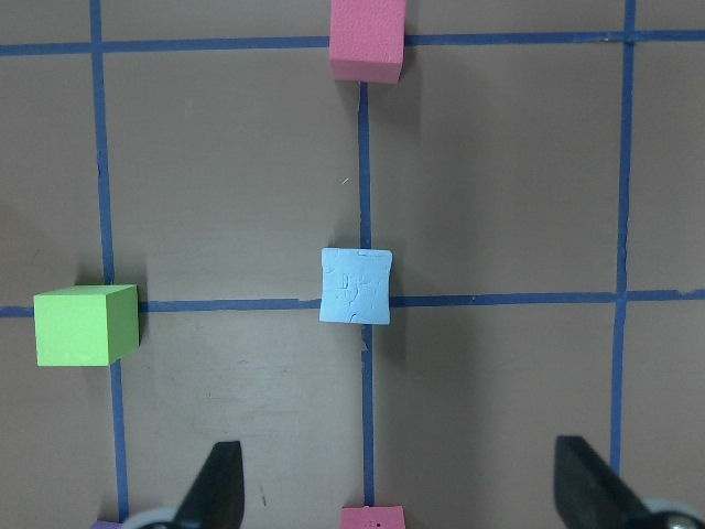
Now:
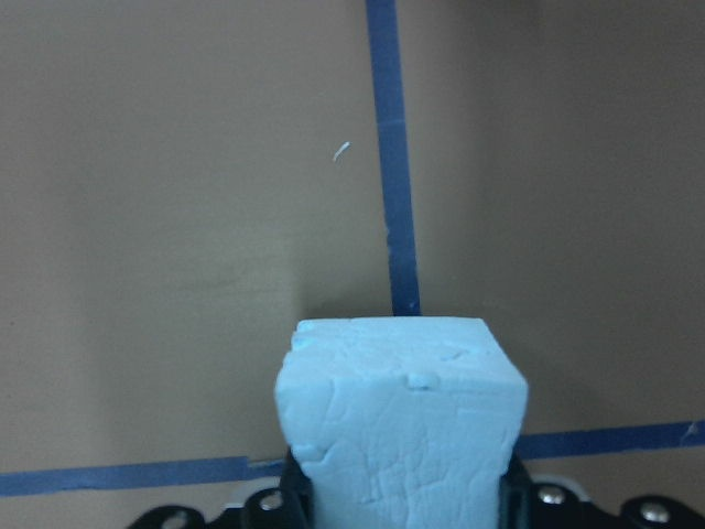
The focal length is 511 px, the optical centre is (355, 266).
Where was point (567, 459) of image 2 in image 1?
[425, 307]
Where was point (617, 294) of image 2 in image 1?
[445, 242]
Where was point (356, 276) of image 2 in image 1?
[347, 228]
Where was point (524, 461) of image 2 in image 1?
[408, 307]
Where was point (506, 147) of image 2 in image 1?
[406, 184]
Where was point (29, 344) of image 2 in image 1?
[215, 247]
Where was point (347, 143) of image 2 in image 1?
[347, 178]
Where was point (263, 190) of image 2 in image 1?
[314, 193]
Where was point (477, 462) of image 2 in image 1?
[381, 276]
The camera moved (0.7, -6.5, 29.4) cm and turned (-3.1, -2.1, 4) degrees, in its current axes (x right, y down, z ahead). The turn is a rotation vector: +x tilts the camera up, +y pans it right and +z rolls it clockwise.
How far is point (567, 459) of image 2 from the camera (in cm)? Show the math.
In image 1: (425, 307)
Lens distortion: small
Corrected for the turn = (425, 307) rotated by (3.1, 2.1, -4) degrees = (446, 274)
Shift in y = 274 - 459 = -185 px
Pixels from centre = 274 - 266 = 8 px
Depth = (focal length * move down - pixels from centre * move ahead) / shift = (511 * (-6.5) - 8 * 29.4) / (-185) = (-3321.5 - 235.2) / (-185) = -3556.7 / (-185) = 19.2 cm
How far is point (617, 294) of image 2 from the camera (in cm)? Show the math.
In image 1: (445, 242)
Lens distortion: small
Corrected for the turn = (445, 242) rotated by (3.1, 2.1, -4) degrees = (462, 207)
Shift in x = 462 - 617 = -155 px
Pixels from centre = 462 - 355 = 107 px
Depth = (focal length * move right - pixels from centre * move ahead) / shift = (511 * 0.7 - 107 * 29.4) / (-155) = (357.7 - 3145.8) / (-155) = -2788.1 / (-155) = 18.0 cm
